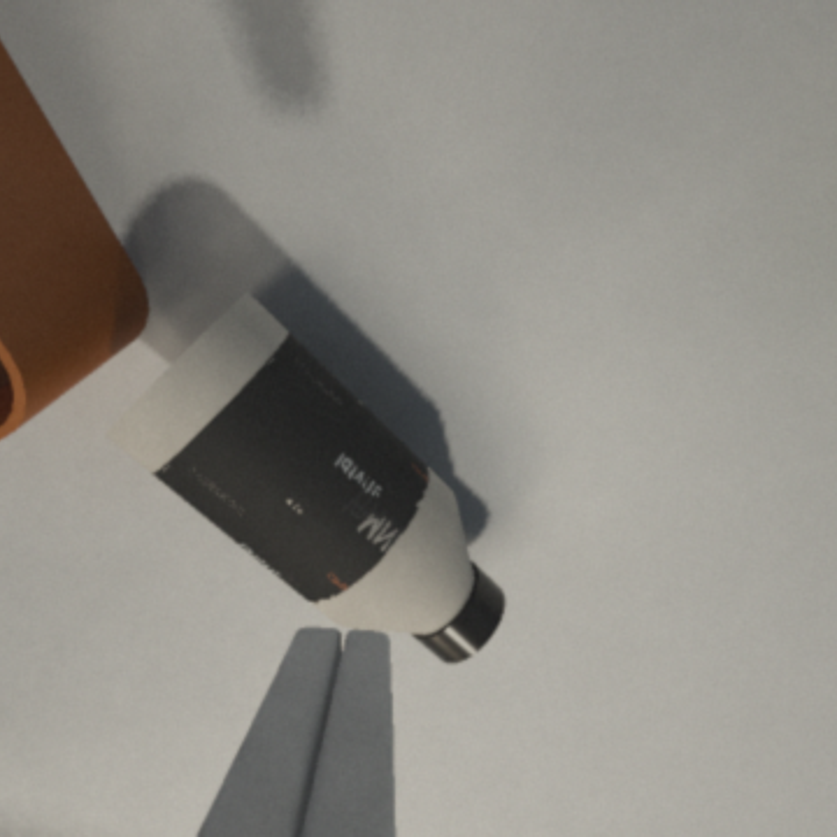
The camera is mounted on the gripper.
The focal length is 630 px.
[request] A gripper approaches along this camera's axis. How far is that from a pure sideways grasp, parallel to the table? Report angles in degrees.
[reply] 61
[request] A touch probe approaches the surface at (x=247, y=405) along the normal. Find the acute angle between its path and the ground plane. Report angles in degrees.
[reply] 48
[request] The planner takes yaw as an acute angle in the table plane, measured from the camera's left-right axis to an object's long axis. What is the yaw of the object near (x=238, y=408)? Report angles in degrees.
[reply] 47
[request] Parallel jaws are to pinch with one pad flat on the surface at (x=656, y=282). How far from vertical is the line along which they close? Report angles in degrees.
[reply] 0
